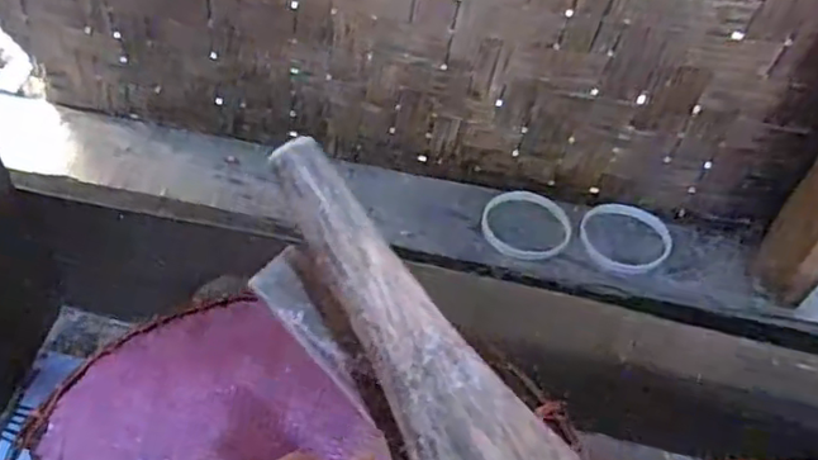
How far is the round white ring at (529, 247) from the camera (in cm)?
75.2
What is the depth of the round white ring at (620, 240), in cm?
74.4
